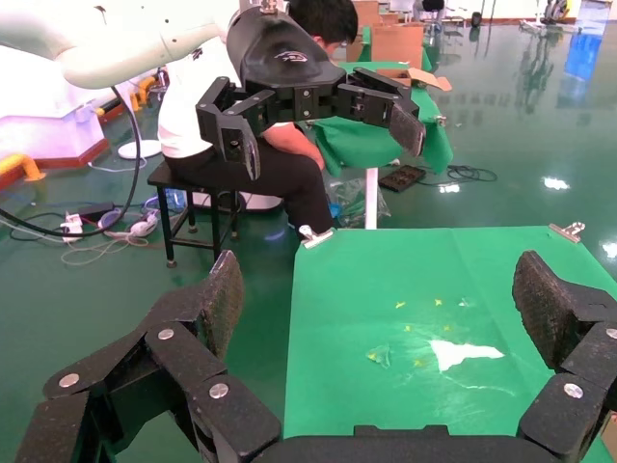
How far is the spot at pixel (365,383) from where the picture was taken?
[a] 0.59 m
[b] 2.75 m
[c] 1.28 m
Answer: a
Report the depth value at the spot at pixel (86,168).
[a] 0.88 m
[b] 2.91 m
[c] 1.60 m
[d] 0.48 m
Answer: b
When you look at this photo, can you tell me which of the two, the spot at pixel (15,426) or the spot at pixel (613,149), is positioned farther away from the camera that took it?
[a] the spot at pixel (613,149)
[b] the spot at pixel (15,426)
Answer: a
